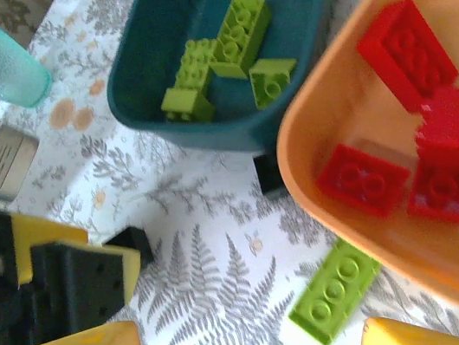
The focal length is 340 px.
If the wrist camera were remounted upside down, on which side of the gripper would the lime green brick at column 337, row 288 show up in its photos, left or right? left
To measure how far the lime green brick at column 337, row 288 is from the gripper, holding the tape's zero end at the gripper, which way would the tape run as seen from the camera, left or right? right
